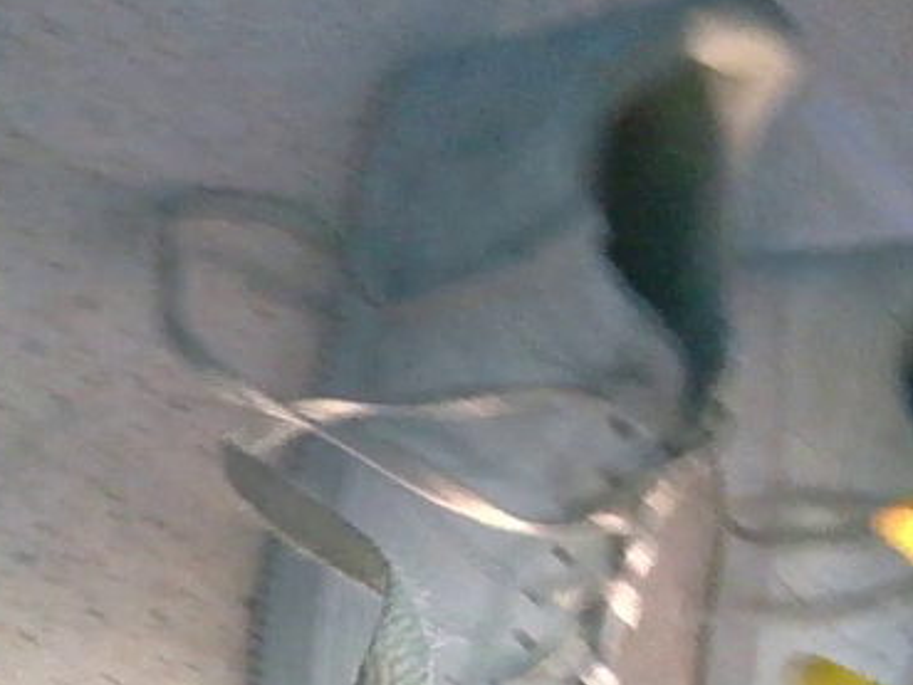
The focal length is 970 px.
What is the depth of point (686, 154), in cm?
28.2
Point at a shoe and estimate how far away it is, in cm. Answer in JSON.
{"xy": [525, 359], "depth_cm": 24.8}
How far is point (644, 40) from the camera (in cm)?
24.4
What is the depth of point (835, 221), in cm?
51.7
